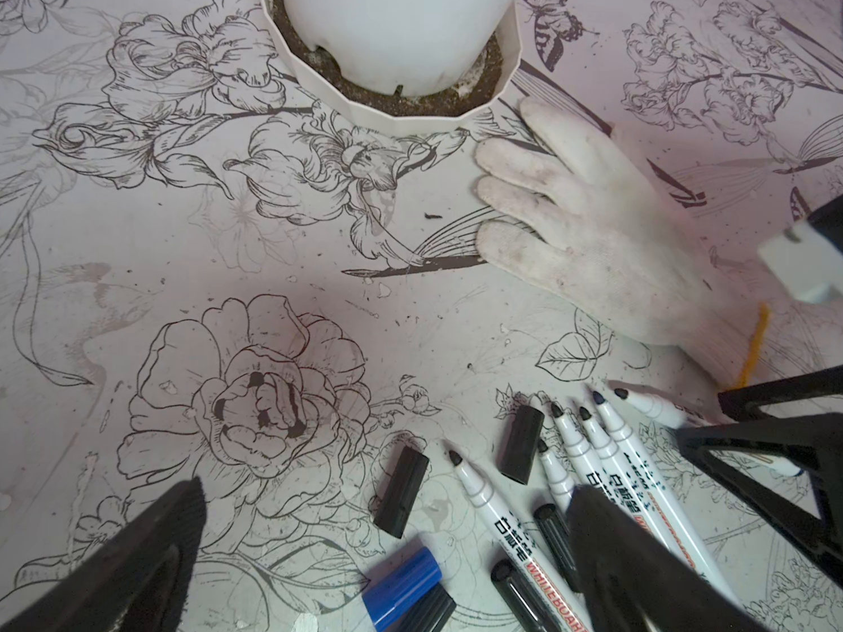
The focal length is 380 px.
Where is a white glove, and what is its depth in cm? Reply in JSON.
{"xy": [618, 255], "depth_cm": 23.8}
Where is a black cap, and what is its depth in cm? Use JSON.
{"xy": [403, 486], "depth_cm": 17.1}
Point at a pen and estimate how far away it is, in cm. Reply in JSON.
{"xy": [505, 528], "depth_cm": 17.6}
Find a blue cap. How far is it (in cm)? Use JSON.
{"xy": [389, 598], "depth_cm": 15.8}
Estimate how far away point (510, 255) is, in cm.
22.1
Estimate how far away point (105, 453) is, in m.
0.158
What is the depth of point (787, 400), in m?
0.205
